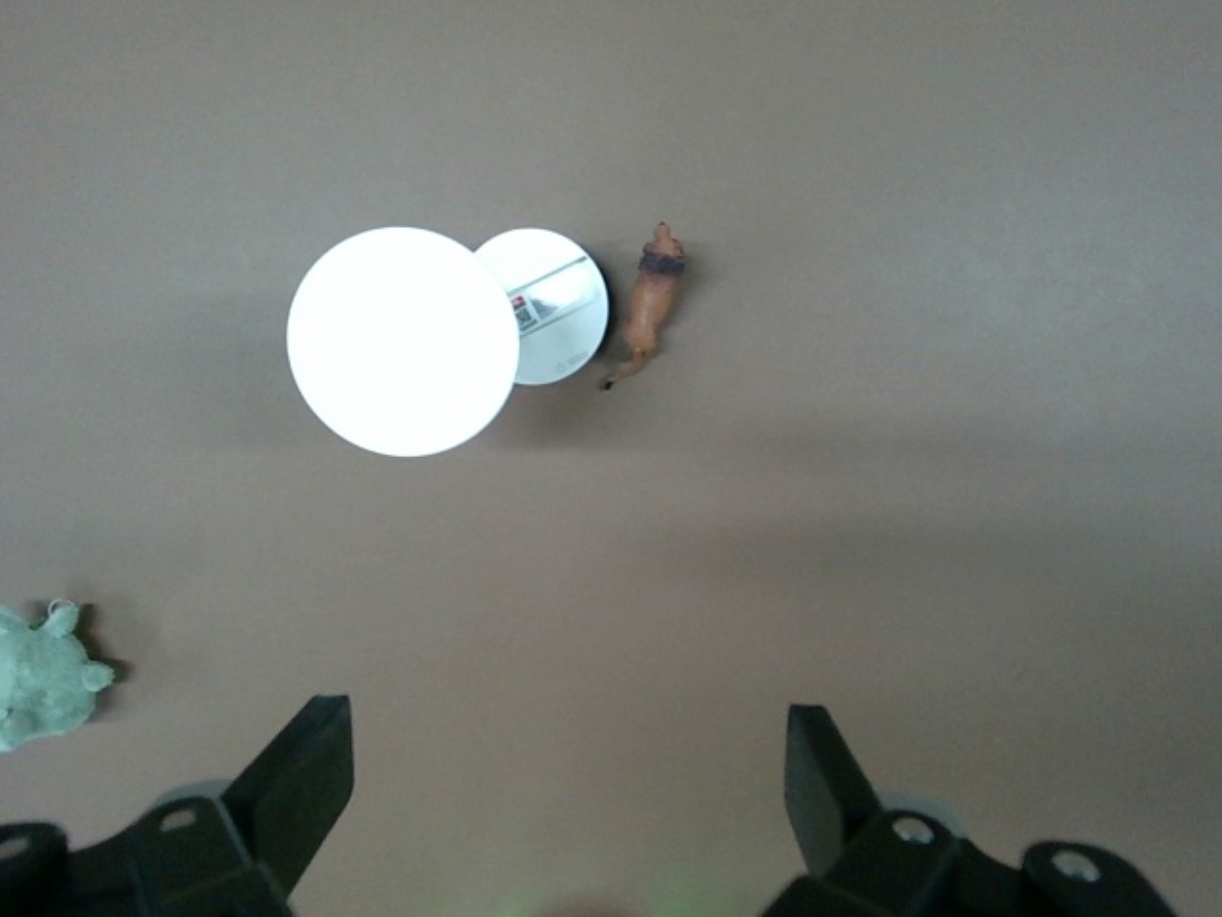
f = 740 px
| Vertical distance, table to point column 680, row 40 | 0 cm. |
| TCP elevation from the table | 46 cm. |
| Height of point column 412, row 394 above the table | 22 cm. |
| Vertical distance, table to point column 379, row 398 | 22 cm. |
